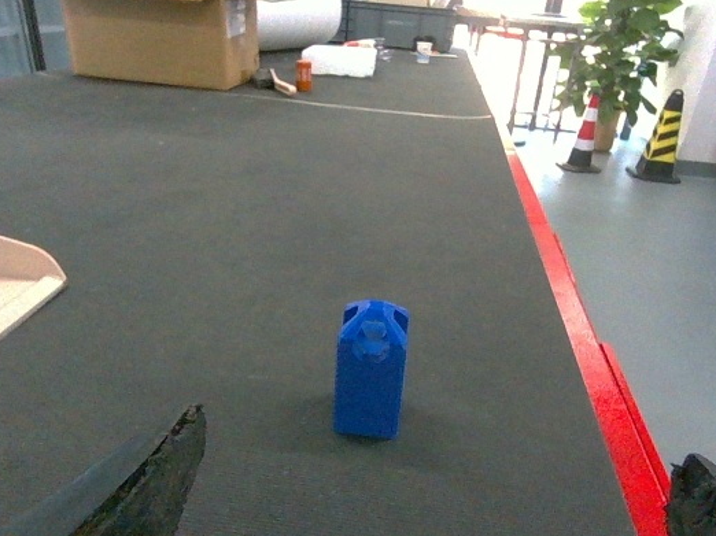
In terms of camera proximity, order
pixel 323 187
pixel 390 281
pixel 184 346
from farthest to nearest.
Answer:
pixel 323 187 → pixel 390 281 → pixel 184 346

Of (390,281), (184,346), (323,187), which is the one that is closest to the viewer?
(184,346)

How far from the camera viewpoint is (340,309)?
1.768 ft

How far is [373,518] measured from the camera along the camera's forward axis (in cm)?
31.7

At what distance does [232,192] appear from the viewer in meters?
0.804

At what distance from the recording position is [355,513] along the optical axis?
12.66 inches

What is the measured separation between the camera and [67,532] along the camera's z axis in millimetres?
66

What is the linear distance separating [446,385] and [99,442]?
0.255m

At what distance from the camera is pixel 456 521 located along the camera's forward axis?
1.069ft

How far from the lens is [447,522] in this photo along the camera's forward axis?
32.5 cm

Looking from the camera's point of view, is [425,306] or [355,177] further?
[355,177]

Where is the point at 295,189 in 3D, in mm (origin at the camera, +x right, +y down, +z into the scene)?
(-94, -119, 837)

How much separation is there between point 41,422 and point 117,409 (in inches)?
1.86

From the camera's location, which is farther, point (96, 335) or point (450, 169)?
point (450, 169)

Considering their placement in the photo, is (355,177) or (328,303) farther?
(355,177)

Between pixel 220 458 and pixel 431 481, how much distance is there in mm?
136

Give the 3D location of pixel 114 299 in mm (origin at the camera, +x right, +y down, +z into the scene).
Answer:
(-230, 30, 525)

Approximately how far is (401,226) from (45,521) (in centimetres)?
70.4

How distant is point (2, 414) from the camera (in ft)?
1.249

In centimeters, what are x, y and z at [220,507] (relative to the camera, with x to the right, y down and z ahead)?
(-7.9, 13.9, 31.7)

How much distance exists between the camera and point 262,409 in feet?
1.307

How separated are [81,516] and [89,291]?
20.25 inches

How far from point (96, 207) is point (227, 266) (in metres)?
0.240
